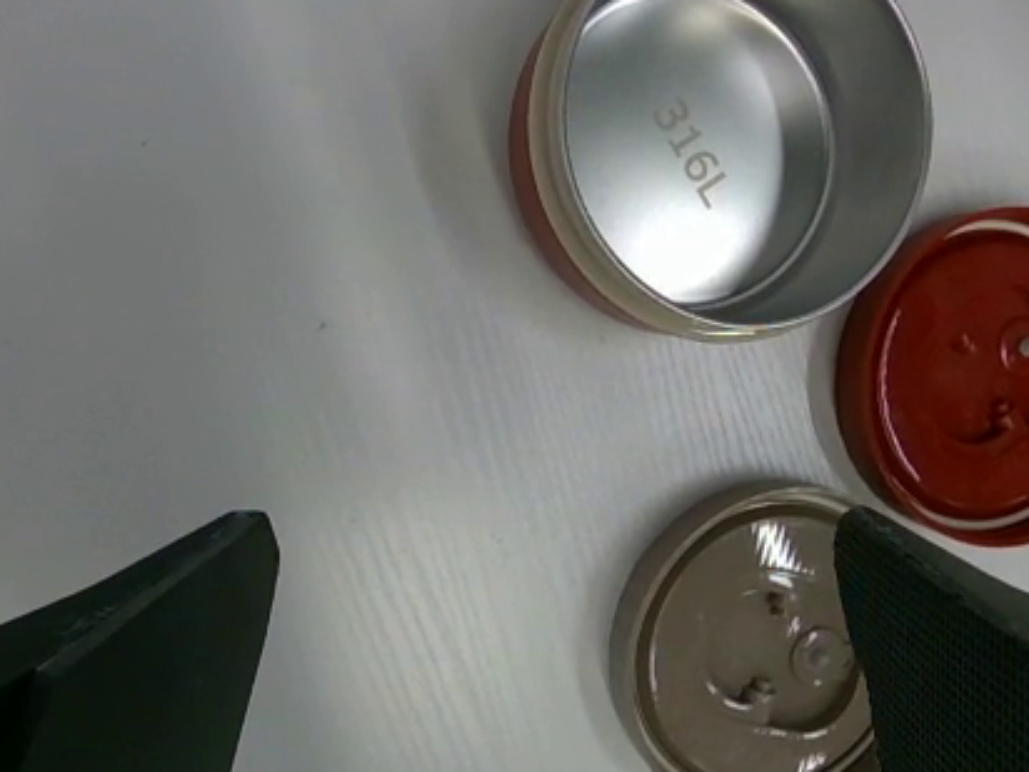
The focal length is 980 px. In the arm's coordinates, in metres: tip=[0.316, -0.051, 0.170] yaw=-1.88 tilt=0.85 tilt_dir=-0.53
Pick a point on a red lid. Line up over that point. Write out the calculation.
Red lid: at (995, 346)
Going straight down, the gripper lands at: (428, 451)
Gap right in the picture ≈ 0.200 m
Gap up in the picture ≈ 0.032 m
Picture right, in the arm's axes = (cos(yaw), sin(yaw)) = (cos(-1.88), sin(-1.88)) = (-0.304, -0.953)
Picture up, in the arm's axes = (-sin(yaw), cos(yaw)) = (0.953, -0.304)
Move = gap right × picture right + gap up × picture up = 0.200 × (-0.304, -0.953) + 0.032 × (0.953, -0.304) = (-0.030, -0.200) m
Goal = tip + move = (0.316, -0.051) + (-0.030, -0.200) = (0.286, -0.251) m
Length of the move = √((-0.030)² + (-0.200)²) = 0.202 m
Lined up before the move (within 0.02 m)? 0.202 ≥ 0.02, so no
